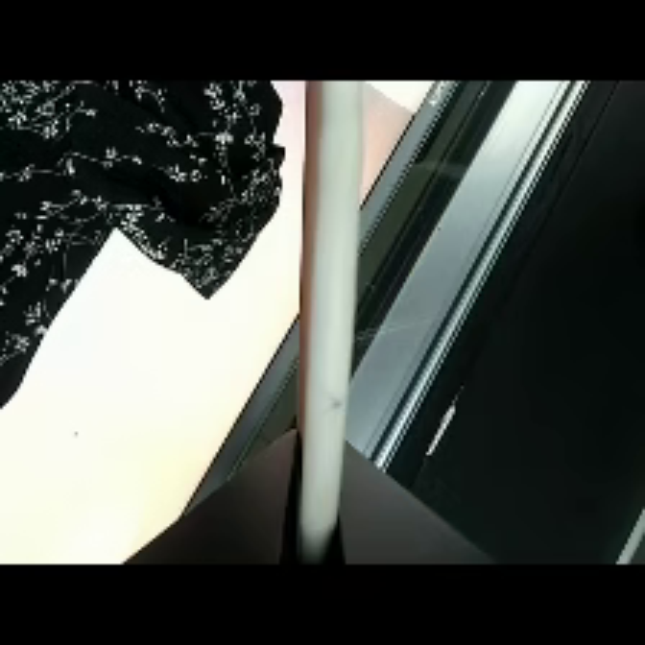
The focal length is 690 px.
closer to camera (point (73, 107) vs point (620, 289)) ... point (73, 107)
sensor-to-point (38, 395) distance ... 12.9 inches
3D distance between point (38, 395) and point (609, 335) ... 11.8 inches
